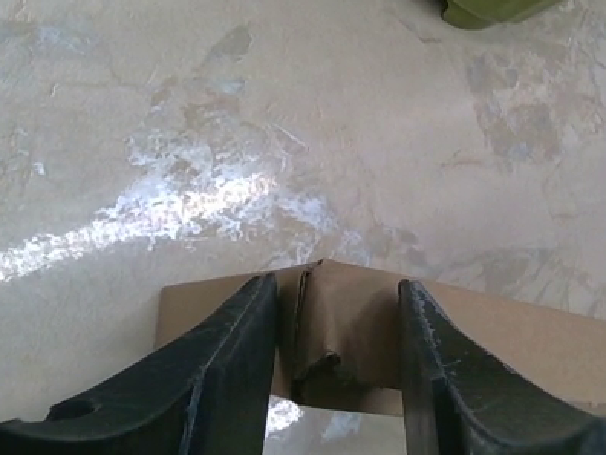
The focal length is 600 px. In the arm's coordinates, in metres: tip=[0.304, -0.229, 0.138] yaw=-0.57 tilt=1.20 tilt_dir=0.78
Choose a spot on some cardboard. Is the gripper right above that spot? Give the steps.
Cardboard: pixel (337, 359)
Going straight down, the gripper lands at: (336, 293)
Gap right in the picture ≈ -0.005 m
Gap up in the picture ≈ -0.016 m
Picture right, in the arm's axes = (cos(yaw), sin(yaw)) = (cos(-0.57), sin(-0.57)) = (0.842, -0.540)
Picture up, in the arm's axes = (-sin(yaw), cos(yaw)) = (0.540, 0.842)
Move = gap right × picture right + gap up × picture up = -0.005 × (0.842, -0.540) + (-0.016) × (0.540, 0.842) = (-0.013, -0.011) m
New position = tip + move = (0.304, -0.229) + (-0.013, -0.011) = (0.291, -0.240) m
Distance to move = √((-0.013)² + (-0.011)²) = 0.017 m
Lined up (within 0.02 m)? 0.017 < 0.02, so yes
